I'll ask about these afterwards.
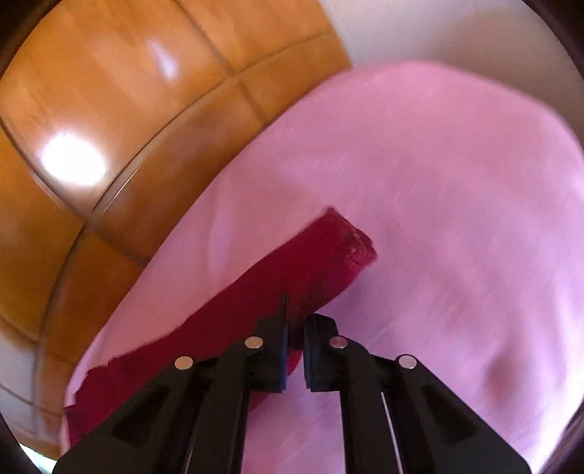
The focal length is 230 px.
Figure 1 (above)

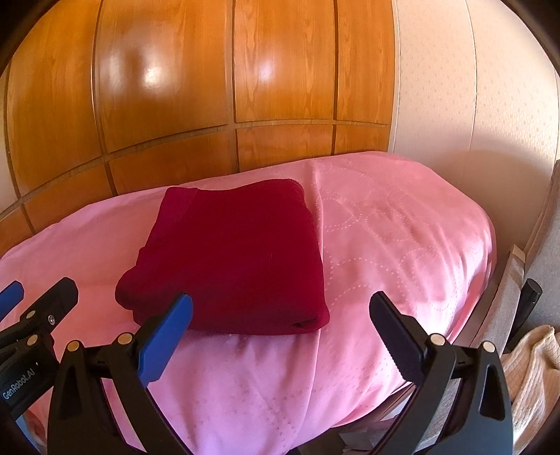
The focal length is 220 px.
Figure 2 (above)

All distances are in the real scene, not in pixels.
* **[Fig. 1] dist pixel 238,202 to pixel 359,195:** 17 cm
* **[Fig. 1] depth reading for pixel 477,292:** 12 cm
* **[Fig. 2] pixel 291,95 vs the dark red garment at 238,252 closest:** the dark red garment at 238,252
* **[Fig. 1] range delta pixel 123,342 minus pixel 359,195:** 6 cm
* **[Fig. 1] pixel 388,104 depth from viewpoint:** 28 cm
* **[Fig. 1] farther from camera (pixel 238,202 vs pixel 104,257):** pixel 104,257
